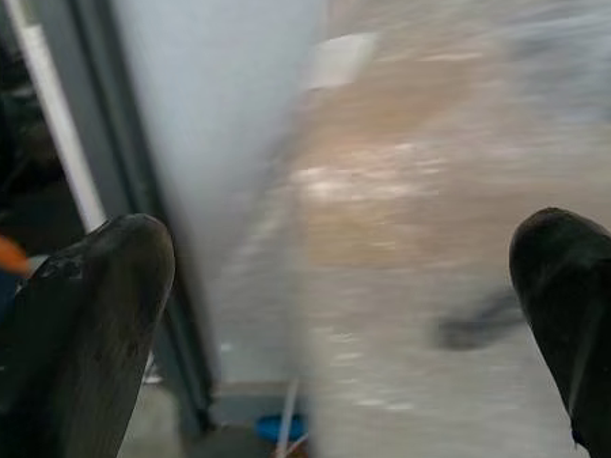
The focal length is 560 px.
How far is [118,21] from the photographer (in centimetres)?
67.0

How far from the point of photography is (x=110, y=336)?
0.08 metres

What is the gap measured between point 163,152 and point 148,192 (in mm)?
60

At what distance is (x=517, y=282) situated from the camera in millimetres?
101

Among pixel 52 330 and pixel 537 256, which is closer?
pixel 52 330

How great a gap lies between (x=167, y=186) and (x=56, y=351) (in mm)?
783

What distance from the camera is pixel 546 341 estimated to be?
91mm

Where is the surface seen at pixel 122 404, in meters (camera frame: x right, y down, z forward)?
(-0.026, 0.025, 0.081)

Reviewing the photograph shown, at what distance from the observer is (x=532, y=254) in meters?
0.10

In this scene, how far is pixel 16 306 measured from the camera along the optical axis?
0.07 meters

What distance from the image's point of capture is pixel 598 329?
7.6cm

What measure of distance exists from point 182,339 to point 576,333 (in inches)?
35.82

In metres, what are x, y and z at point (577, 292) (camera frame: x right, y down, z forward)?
(0.040, 0.009, 0.081)

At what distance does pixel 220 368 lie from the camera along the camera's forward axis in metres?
1.04

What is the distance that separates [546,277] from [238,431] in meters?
1.02

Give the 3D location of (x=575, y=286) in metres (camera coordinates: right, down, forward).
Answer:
(0.040, 0.008, 0.082)

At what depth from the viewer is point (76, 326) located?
0.221 ft

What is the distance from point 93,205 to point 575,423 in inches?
34.01

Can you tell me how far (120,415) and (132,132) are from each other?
71.0 cm
